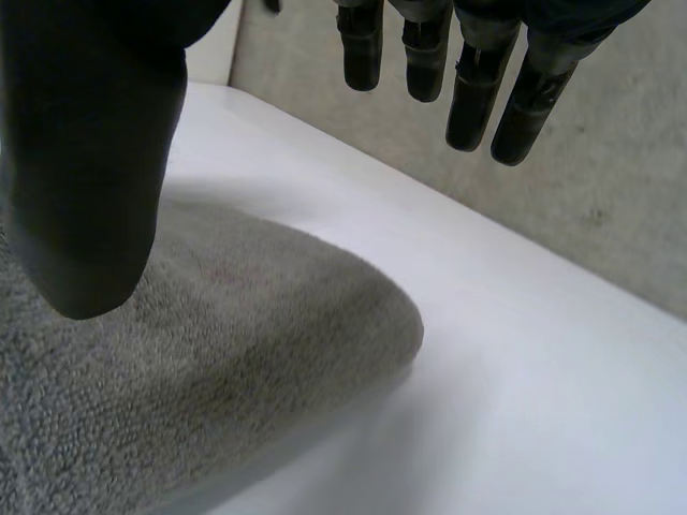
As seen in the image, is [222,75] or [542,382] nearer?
[542,382]

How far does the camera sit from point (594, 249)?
58.7 cm

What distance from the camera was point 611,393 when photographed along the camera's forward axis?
0.359m

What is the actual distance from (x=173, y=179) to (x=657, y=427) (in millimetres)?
505

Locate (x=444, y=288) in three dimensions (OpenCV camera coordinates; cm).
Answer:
(10.5, 3.4, 42.4)

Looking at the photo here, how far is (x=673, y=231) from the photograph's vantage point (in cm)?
52.9

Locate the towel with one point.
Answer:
(214, 355)

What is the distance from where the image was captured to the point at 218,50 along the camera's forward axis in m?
0.877

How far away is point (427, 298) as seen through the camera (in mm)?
398

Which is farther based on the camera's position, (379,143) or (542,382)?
(379,143)

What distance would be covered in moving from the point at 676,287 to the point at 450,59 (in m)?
0.447

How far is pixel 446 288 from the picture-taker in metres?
0.425

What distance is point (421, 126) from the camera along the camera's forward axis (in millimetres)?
701

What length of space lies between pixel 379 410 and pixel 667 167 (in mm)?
502

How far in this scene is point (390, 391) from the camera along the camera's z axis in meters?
0.285

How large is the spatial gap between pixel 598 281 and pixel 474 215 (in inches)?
7.64

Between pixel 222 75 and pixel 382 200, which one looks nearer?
pixel 382 200

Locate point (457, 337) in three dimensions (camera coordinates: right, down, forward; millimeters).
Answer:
(101, 71, 360)
